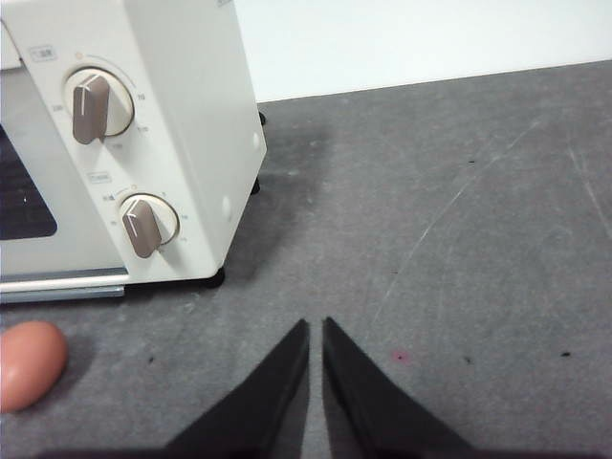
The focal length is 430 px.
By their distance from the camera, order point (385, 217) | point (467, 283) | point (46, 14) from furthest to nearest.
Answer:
point (385, 217)
point (467, 283)
point (46, 14)

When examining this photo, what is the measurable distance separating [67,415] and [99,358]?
4.1 centimetres

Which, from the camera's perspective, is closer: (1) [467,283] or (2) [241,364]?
(2) [241,364]

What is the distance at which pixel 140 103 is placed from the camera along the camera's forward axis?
22.8 centimetres

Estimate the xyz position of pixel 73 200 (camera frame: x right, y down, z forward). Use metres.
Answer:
(-0.150, -0.017, 0.271)

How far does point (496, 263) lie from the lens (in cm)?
30.9

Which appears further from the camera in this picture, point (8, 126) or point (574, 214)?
point (574, 214)

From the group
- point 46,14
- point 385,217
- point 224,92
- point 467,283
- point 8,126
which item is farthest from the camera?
point 385,217

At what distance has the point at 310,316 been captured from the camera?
0.953 ft

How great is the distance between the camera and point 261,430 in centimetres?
7.0

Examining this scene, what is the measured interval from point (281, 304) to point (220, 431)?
0.236m

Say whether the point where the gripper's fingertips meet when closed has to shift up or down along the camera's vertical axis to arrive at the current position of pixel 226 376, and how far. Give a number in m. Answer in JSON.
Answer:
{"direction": "down", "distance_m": 0.059}

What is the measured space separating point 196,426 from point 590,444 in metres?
0.205

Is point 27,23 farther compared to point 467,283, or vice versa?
point 467,283

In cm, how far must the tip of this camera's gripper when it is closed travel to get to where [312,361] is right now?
14.5

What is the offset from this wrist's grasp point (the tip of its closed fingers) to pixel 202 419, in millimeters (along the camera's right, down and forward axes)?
(-20, 3, -50)

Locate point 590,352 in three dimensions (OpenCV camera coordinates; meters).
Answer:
(0.152, 0.069, 0.238)

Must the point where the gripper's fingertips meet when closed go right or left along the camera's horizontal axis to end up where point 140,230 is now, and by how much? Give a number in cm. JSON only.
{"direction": "left", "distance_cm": 10.3}

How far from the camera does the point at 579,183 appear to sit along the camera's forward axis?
38.0 cm

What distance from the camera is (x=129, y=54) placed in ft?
0.704

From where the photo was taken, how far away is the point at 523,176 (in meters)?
0.403

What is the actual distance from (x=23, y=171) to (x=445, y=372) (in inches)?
10.82

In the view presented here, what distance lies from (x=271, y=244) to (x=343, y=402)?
0.289 metres

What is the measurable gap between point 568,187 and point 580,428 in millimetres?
235

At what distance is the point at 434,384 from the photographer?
23.5cm

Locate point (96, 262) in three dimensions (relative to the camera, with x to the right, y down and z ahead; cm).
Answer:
(-15.0, 2.4, 29.9)

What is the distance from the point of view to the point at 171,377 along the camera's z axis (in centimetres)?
26.5
